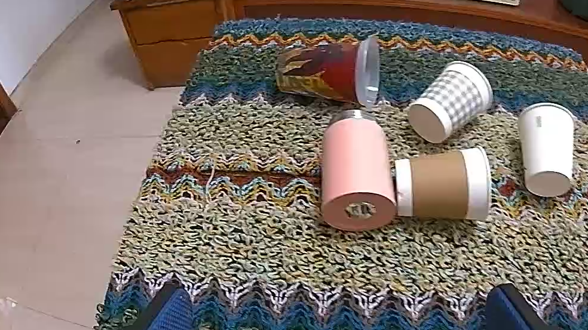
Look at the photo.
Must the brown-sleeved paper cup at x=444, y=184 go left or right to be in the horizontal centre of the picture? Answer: left
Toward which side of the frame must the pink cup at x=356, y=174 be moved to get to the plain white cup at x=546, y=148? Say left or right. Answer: right
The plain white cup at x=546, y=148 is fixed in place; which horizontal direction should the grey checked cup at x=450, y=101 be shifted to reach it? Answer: right
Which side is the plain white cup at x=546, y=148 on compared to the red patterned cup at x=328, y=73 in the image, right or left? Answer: right
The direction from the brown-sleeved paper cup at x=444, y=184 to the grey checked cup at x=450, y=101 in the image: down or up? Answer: up
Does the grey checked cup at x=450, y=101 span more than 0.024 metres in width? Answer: yes
